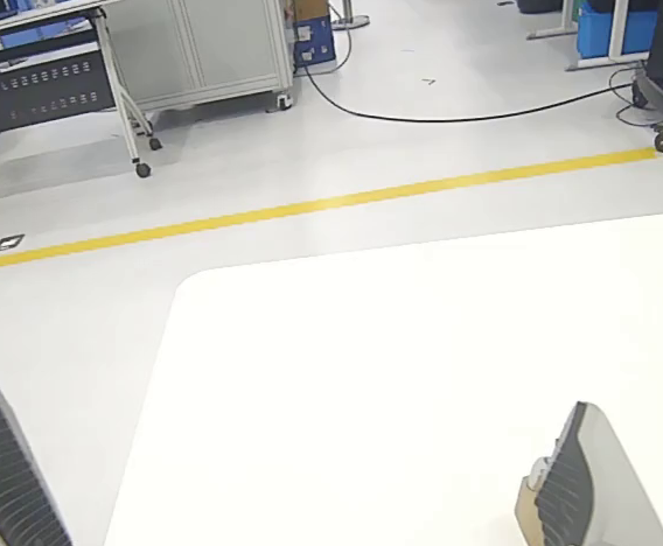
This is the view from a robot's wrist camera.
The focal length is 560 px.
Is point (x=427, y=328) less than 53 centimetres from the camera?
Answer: yes
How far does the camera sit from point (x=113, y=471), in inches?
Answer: approximately 47 inches
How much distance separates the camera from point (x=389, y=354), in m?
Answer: approximately 0.40 metres
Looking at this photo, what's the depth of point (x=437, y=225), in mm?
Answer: approximately 1884 millimetres
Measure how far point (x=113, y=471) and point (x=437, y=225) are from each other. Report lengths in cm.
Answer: approximately 124 centimetres
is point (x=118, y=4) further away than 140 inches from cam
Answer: no
